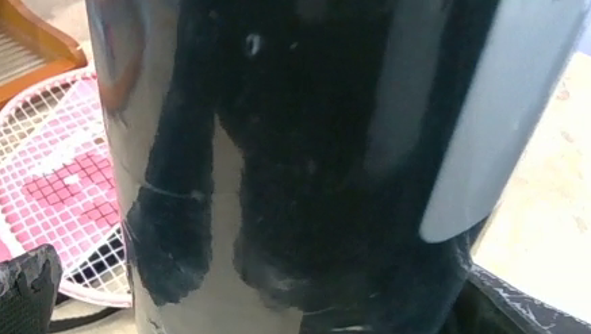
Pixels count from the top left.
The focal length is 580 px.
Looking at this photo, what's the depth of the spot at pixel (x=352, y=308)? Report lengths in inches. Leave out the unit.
3.4
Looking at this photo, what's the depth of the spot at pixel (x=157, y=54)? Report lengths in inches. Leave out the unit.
2.5
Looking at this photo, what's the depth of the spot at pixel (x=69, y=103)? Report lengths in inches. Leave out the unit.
18.3
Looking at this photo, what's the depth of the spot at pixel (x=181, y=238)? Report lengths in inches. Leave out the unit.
3.2
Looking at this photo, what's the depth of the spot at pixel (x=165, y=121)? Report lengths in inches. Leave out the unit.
2.7
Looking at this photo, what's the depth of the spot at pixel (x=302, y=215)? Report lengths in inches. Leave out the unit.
2.9
